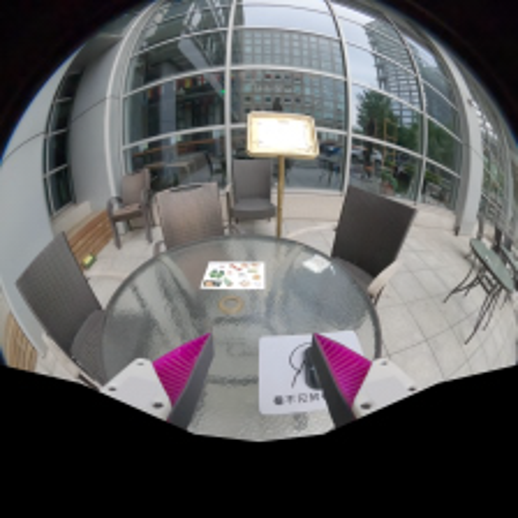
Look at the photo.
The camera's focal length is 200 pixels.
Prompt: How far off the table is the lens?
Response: 44.8 cm

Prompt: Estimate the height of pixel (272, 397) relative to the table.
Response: 0.0 cm

